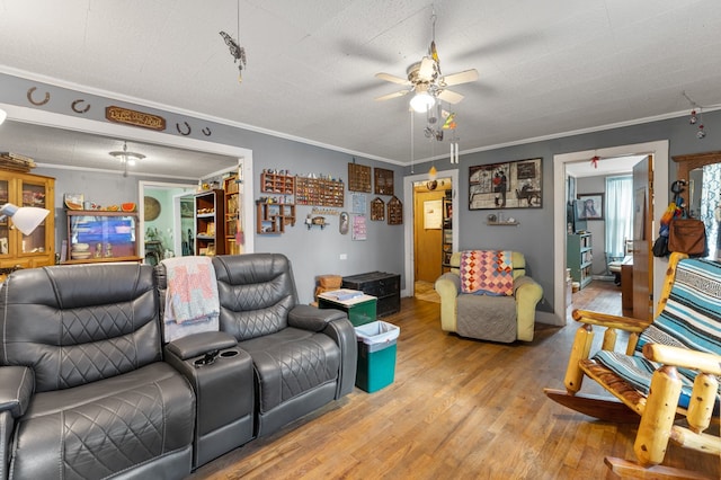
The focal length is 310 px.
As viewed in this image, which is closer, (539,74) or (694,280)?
(694,280)

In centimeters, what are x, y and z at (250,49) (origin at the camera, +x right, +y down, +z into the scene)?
(-72, -125, 201)

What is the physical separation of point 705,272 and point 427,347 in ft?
7.21

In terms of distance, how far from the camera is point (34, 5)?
5.23 feet

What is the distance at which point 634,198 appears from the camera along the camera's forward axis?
4.30 m

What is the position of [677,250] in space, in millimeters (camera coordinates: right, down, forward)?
(3117, 105, 3029)

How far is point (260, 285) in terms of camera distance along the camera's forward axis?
2496mm

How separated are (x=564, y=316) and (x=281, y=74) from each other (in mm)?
4249

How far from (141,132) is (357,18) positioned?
229 cm

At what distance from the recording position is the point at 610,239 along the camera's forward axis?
21.9ft

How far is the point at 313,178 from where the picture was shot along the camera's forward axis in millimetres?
4215

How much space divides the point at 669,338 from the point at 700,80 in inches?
83.3

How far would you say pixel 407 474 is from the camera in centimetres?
159

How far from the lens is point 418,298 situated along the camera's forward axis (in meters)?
5.55

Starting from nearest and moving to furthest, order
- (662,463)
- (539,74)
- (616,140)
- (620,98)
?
(662,463) < (539,74) < (620,98) < (616,140)

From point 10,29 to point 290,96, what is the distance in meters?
1.70

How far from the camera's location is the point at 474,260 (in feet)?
12.6

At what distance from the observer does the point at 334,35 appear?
1868 millimetres

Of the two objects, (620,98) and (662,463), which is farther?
(620,98)

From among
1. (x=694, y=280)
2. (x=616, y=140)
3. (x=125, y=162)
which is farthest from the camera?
(x=125, y=162)

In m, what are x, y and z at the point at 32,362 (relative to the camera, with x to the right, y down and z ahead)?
(-1.63, 0.61, 1.53)

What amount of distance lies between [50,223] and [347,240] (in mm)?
3611

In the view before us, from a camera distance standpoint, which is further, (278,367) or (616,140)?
(616,140)
